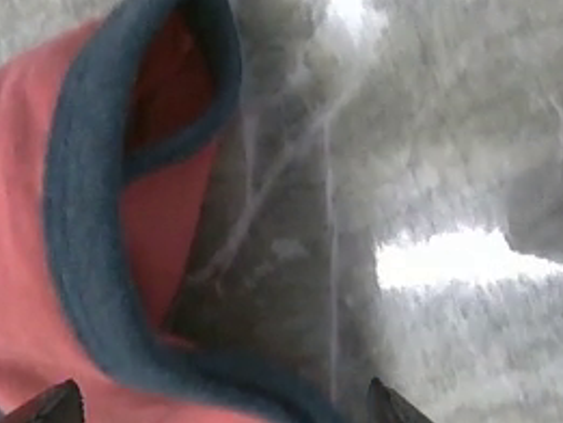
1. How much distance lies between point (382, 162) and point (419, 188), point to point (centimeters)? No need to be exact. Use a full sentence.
The direct distance between point (382, 162) and point (419, 188) works out to 1 centimeter.
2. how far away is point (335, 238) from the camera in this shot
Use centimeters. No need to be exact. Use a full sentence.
Measured from the camera, point (335, 238) is 19 centimeters away.
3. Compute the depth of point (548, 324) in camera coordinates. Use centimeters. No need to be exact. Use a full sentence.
Point (548, 324) is at a depth of 17 centimeters.
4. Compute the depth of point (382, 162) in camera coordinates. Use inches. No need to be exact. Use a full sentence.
The estimated depth of point (382, 162) from the camera is 7 inches.
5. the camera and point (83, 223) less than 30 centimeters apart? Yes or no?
yes
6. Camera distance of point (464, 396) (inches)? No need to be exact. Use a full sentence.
The depth of point (464, 396) is 7 inches.
